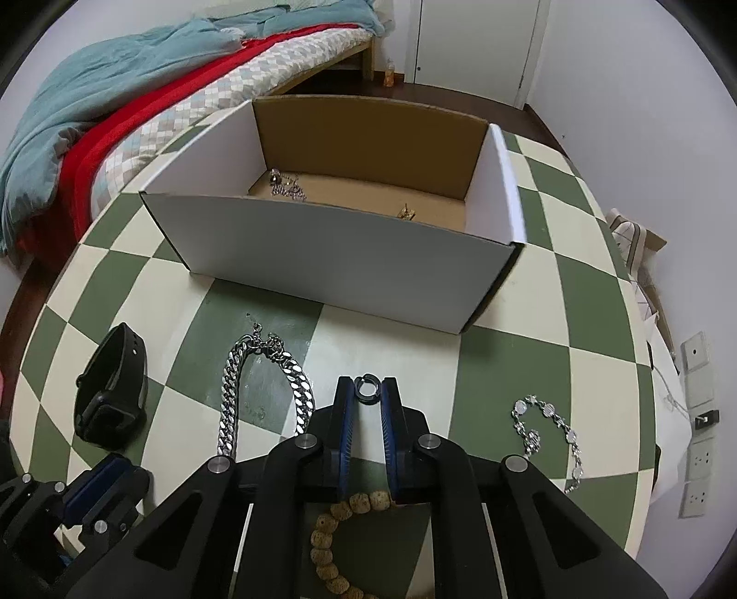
What depth does the camera see the white cardboard box at (350, 257) at? Answer: about 11.2 cm
Tell me how far into the scene the spot at pixel (538, 389) sits, measured from the camera. Answer: about 12.9 cm
Determine the distance from the white cardboard box at (350, 257) to the spot at pixel (495, 343). Answer: about 9.0 cm
closer one? the spot at pixel (495, 343) / the spot at pixel (439, 89) Answer: the spot at pixel (495, 343)
What depth does the camera see the spot at pixel (319, 74) at? Answer: about 160.2 cm
How much distance separates the camera from the spot at pixel (215, 471)? Answer: about 6.0 cm
What is the distance between the spot at pixel (538, 389) and the spot at pixel (599, 273), measured point to point? Answer: about 12.8 cm
